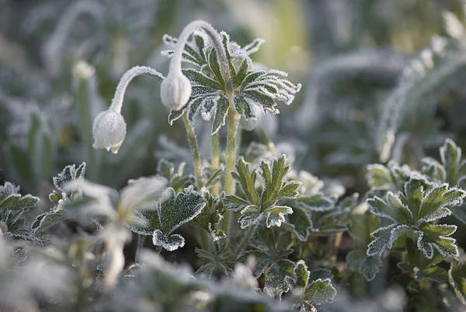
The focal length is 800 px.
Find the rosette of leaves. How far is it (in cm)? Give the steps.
Location: (241, 82)
Edge pixels: (162, 52), (293, 99)
Span in the image = sqrt((293 - 162)**2 + (99 - 52)**2) = 139 px
Physical span ~ 6.9 cm
Distance from the camera = focal length * physical span / span in the image = 800 * 6.9 / 139 = 39.7 cm
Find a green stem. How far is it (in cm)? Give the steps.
Location: (231, 167)
Edge pixels: (227, 243), (231, 102)
Span in the image = sqrt((231 - 227)**2 + (243 - 102)**2) = 141 px
Physical span ~ 7.3 cm
Distance from the camera = focal length * physical span / span in the image = 800 * 7.3 / 141 = 41.4 cm
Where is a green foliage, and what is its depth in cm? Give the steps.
Location: (266, 196)
Edge pixels: (239, 222), (286, 159)
Span in the image = sqrt((286 - 239)**2 + (222 - 159)**2) = 79 px
Physical span ~ 3.9 cm
Distance from the camera = focal length * physical span / span in the image = 800 * 3.9 / 79 = 39.5 cm
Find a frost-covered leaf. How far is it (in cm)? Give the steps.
Location: (169, 217)
Edge pixels: (140, 234), (198, 193)
Span in the image = sqrt((198 - 140)**2 + (234 - 193)**2) = 71 px
Physical span ~ 3.5 cm
Distance from the camera = focal length * physical span / span in the image = 800 * 3.5 / 71 = 39.4 cm
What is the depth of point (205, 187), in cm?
41.4
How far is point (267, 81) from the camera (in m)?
0.395
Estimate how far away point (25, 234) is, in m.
0.408
